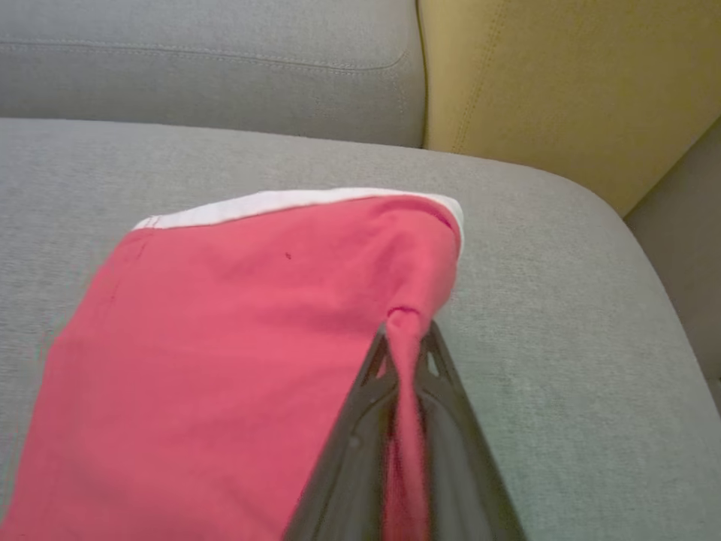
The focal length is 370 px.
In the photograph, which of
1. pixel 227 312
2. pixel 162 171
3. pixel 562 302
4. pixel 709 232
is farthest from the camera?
pixel 709 232

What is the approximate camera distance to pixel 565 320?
0.727ft

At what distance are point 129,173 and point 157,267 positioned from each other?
9.2 centimetres

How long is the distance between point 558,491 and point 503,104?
1.136 feet

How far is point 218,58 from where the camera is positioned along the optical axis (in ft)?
1.37

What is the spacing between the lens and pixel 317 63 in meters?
0.43

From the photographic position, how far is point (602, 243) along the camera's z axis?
0.915ft

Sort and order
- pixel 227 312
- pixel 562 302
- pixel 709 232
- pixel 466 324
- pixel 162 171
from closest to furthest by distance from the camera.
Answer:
pixel 227 312 → pixel 466 324 → pixel 562 302 → pixel 162 171 → pixel 709 232

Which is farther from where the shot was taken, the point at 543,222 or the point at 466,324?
the point at 543,222

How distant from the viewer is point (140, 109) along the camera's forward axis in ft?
1.43

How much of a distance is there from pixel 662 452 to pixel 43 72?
2.060 feet

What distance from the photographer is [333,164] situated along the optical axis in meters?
0.29

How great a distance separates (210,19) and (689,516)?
1.926ft

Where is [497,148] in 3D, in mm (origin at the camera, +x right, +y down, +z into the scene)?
(151, -135, 404)

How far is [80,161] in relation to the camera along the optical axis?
265mm

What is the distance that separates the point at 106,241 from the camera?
8.73 inches

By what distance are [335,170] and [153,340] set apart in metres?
0.17

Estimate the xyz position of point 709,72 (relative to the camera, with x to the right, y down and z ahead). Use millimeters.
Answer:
(322, -186, 311)

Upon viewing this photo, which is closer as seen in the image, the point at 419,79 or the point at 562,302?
the point at 562,302

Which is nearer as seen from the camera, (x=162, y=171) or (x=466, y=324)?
(x=466, y=324)

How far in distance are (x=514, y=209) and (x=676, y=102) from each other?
9.06 inches

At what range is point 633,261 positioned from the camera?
274 mm

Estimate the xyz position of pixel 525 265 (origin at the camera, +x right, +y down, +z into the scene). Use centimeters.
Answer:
(11.4, -0.4, 24.6)
